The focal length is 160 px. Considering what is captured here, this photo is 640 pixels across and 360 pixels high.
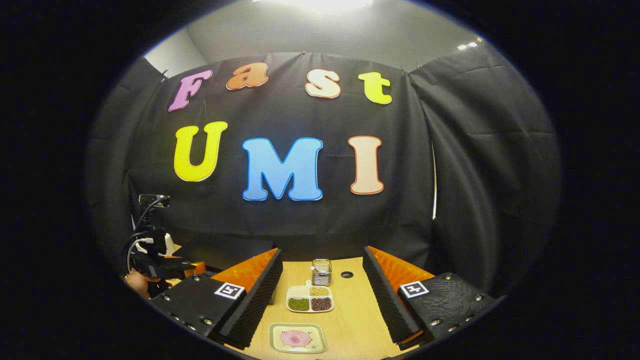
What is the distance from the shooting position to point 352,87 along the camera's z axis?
0.711m

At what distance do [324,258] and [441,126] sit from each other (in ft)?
3.348

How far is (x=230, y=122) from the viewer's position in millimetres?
591

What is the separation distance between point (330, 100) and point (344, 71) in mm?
293

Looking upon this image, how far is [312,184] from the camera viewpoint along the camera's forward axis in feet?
2.204

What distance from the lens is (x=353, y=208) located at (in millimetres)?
709

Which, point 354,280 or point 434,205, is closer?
point 354,280

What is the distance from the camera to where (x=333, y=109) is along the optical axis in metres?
0.688

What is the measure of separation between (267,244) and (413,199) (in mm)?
720

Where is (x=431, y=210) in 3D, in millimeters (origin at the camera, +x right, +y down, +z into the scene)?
(599, 164, 716)

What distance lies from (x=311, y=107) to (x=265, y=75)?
0.351 m

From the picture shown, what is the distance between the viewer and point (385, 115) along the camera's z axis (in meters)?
0.738

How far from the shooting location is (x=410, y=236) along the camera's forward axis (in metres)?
0.727

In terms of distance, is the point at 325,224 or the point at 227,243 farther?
the point at 325,224

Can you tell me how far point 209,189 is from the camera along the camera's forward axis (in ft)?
1.914

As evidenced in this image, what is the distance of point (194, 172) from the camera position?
0.557 metres

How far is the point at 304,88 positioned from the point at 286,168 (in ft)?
1.524

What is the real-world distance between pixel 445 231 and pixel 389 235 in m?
0.321

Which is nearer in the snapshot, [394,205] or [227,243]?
[227,243]

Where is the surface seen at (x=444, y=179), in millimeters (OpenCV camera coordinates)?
(647, -27, 663)

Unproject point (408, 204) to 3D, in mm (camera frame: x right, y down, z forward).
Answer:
(449, 122, 731)
